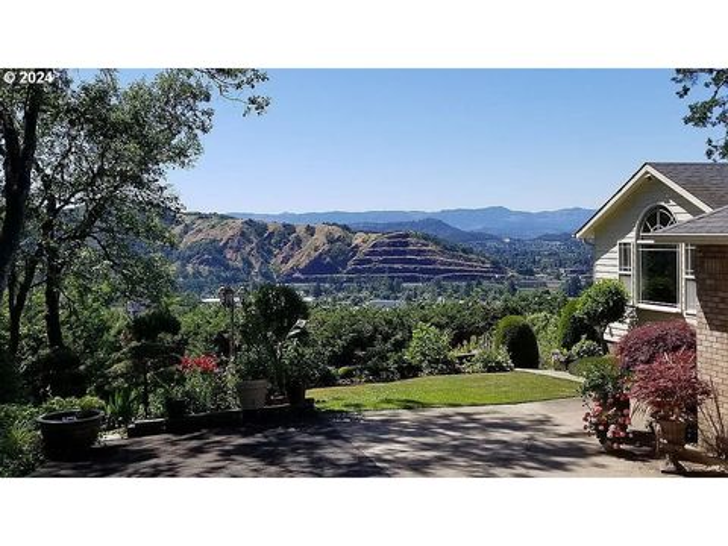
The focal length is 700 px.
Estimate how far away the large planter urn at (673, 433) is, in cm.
555.5
